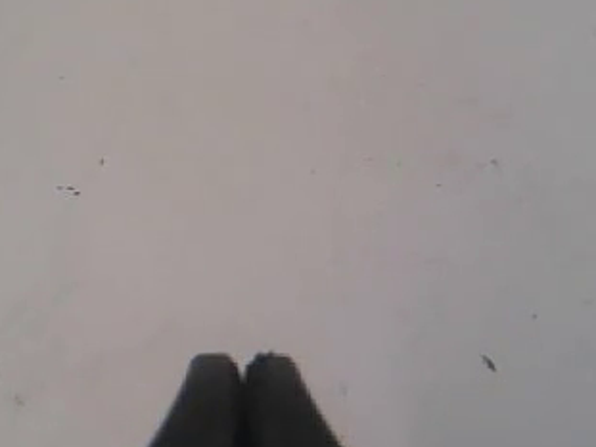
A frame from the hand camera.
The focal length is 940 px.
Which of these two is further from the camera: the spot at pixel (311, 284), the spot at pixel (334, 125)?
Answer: the spot at pixel (334, 125)
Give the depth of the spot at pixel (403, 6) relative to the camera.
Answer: approximately 14.7 inches
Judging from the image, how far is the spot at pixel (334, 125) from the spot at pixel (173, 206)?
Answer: approximately 2.5 inches
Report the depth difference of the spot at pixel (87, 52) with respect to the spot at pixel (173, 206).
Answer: approximately 2.2 inches
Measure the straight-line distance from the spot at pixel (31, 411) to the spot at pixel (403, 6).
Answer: approximately 8.4 inches
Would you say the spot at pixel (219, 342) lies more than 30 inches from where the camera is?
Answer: no
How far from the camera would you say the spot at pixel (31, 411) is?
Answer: approximately 10.1 inches
